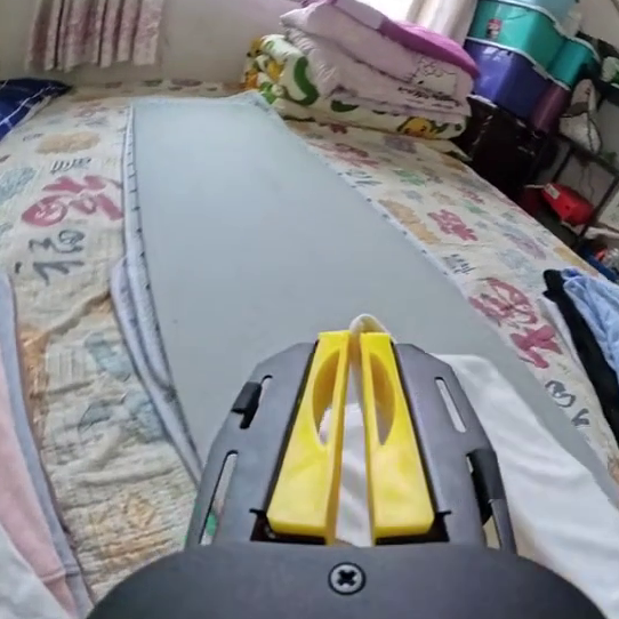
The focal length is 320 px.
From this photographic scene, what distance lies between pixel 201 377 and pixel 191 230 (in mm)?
270

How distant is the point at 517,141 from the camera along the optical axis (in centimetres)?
168.0

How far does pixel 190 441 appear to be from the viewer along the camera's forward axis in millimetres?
290

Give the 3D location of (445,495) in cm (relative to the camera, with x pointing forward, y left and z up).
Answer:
(6.0, -3.0, -4.2)

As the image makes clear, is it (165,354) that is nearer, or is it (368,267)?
(165,354)

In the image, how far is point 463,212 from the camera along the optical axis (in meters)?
0.916

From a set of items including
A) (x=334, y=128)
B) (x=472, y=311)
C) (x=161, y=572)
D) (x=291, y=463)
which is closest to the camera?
(x=161, y=572)

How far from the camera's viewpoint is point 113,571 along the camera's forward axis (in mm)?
189

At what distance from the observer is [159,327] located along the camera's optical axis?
1.172 ft

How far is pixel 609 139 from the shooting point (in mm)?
1395

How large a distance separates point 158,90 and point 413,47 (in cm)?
118.2

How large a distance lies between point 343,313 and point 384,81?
1192 millimetres

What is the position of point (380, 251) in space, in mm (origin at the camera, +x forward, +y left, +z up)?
(579, -131, 108)

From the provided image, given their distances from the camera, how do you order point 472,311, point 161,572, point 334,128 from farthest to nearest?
point 334,128 > point 472,311 > point 161,572

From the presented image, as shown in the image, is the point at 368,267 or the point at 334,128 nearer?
the point at 368,267

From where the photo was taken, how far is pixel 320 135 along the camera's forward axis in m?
1.134

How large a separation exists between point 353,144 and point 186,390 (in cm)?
113.8

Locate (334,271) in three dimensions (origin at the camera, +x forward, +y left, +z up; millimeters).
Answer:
(501, -38, 60)

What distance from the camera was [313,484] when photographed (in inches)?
2.63

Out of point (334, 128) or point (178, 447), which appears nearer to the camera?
point (178, 447)

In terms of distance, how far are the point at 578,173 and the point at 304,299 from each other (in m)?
2.628

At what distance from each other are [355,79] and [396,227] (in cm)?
82.1

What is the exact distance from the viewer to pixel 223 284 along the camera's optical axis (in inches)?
16.63
